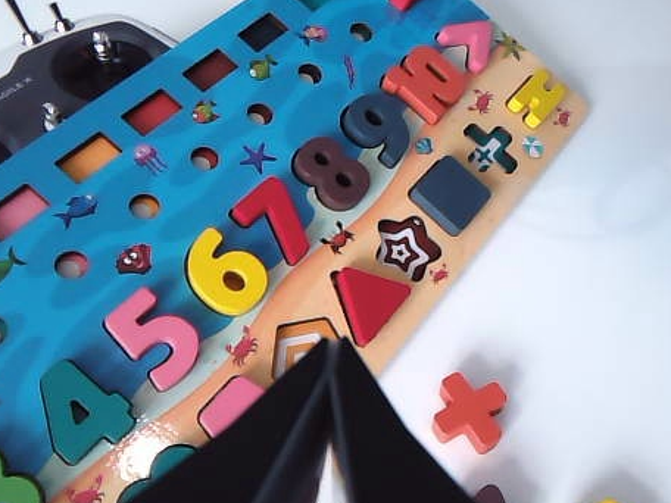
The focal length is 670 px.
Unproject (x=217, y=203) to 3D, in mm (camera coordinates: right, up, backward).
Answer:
(-58, 23, -329)

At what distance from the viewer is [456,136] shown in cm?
38.1

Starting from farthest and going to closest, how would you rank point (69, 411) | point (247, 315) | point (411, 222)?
1. point (411, 222)
2. point (247, 315)
3. point (69, 411)

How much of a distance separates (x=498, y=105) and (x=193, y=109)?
0.584 feet

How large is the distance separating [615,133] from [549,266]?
0.374ft

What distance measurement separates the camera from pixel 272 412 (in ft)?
0.292

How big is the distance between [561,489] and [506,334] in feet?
0.248

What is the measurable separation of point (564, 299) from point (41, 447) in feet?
0.823

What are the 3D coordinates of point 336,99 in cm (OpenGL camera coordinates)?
(0.1, 8.5, -37.2)

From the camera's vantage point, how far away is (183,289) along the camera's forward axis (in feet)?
1.015

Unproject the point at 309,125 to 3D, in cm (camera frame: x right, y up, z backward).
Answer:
(-1.4, 6.8, -36.1)

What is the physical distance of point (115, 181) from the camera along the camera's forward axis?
320mm

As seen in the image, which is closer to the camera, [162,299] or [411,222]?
[162,299]

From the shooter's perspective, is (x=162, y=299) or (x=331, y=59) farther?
(x=331, y=59)

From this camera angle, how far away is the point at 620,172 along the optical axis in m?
0.388

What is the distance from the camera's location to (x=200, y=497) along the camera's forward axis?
0.069m

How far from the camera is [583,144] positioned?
0.399 metres

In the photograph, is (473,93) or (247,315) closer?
(247,315)

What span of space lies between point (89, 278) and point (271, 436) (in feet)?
0.786

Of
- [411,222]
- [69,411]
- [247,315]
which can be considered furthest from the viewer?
[411,222]

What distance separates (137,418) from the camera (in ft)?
0.932

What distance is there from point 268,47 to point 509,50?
0.155 m

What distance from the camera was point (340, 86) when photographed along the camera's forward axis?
376 mm
